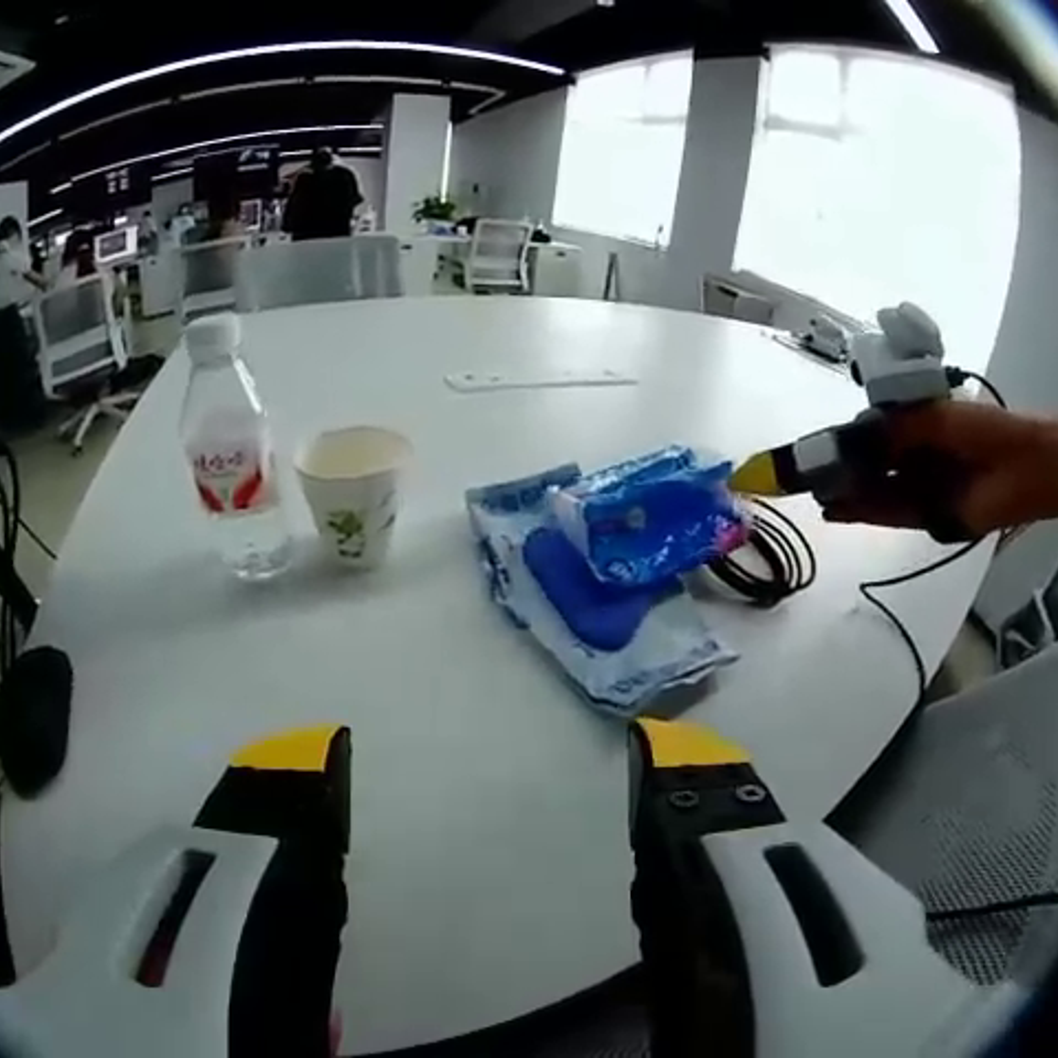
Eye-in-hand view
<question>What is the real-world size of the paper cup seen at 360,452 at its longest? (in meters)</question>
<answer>0.092 meters</answer>
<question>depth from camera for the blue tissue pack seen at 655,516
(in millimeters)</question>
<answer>312 millimeters</answer>
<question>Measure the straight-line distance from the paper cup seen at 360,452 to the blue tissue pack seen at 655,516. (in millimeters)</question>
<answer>209 millimeters</answer>
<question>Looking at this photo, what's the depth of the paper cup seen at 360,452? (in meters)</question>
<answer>0.307 meters</answer>
